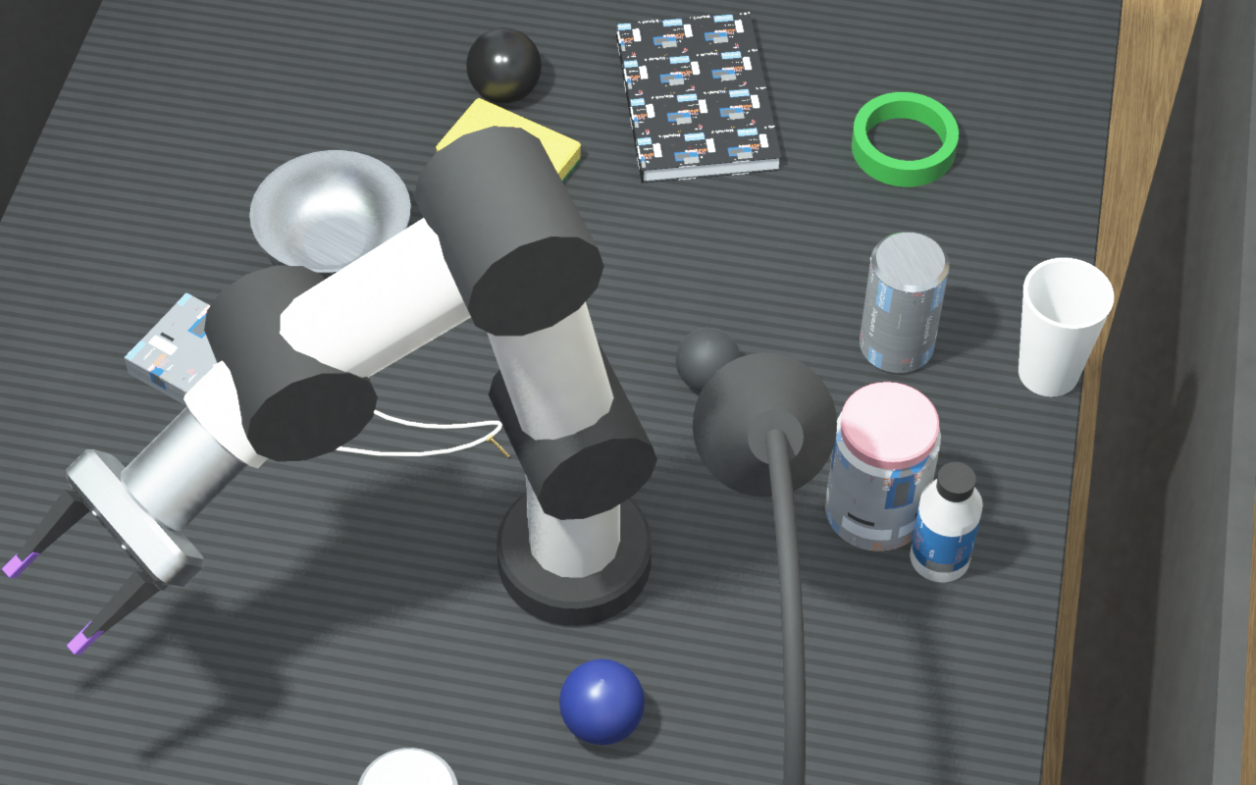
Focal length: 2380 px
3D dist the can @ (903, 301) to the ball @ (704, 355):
0.18 m
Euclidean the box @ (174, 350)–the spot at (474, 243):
0.60 m
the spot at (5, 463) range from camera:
2.02 m
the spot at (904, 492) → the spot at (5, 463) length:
0.76 m
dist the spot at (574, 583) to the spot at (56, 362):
0.52 m
